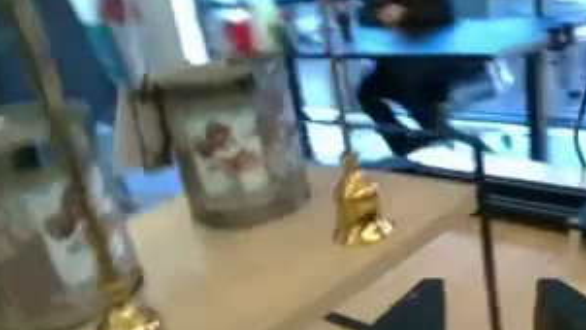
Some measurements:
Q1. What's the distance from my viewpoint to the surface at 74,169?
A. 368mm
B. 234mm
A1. B. 234mm

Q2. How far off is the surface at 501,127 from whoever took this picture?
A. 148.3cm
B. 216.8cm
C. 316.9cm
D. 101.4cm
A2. C. 316.9cm

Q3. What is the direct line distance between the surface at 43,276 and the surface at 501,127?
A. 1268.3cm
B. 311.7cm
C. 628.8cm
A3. B. 311.7cm

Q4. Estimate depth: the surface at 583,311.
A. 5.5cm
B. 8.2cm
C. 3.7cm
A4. B. 8.2cm

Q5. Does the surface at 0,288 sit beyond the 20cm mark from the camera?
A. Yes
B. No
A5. A. Yes

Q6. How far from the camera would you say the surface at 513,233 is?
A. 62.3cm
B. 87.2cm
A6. A. 62.3cm

